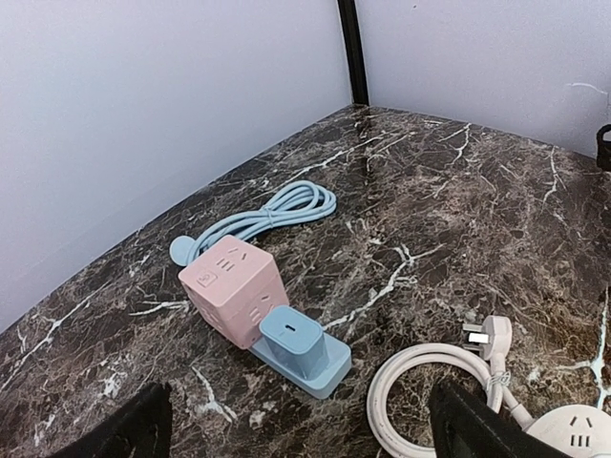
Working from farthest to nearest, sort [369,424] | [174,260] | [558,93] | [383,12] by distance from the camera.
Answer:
[383,12], [558,93], [174,260], [369,424]

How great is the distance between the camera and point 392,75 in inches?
28.08

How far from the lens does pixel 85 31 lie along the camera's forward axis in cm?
34.7

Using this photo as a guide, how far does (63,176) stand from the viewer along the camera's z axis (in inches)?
15.86

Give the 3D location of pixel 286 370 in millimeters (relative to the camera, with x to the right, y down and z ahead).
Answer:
(-8, 105, 230)

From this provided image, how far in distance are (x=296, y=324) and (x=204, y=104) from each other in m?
0.46

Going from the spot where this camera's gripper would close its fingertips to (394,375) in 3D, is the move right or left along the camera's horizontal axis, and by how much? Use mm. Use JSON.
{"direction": "right", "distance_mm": 72}

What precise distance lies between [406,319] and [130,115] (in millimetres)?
477

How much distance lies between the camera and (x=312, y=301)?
1.024 ft

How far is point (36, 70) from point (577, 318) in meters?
0.70

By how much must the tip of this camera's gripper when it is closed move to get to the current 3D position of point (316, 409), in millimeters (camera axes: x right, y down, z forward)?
(12, 84, 134)

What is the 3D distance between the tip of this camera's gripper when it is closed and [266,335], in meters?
0.12

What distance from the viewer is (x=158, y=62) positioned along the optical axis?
0.45m

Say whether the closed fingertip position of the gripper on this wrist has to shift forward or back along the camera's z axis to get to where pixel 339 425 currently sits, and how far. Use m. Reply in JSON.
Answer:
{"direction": "forward", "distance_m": 0.120}

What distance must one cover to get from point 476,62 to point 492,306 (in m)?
0.54

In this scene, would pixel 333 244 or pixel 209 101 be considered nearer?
pixel 333 244

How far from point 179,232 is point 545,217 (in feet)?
1.63

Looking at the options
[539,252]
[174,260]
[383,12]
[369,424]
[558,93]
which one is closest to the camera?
[369,424]

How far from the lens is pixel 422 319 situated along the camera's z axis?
0.27 meters

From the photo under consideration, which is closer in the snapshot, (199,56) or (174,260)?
(174,260)

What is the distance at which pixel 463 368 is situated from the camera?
22.2 cm

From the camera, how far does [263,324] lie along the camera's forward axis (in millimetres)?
217

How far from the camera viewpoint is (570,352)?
0.650 ft

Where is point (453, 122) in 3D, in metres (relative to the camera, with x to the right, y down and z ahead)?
(0.310, -0.213, 0.575)

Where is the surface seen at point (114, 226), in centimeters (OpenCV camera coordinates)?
(-30.5, -0.6, 48.8)

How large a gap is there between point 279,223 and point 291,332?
208 mm

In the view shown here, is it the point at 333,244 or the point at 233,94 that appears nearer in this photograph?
the point at 333,244
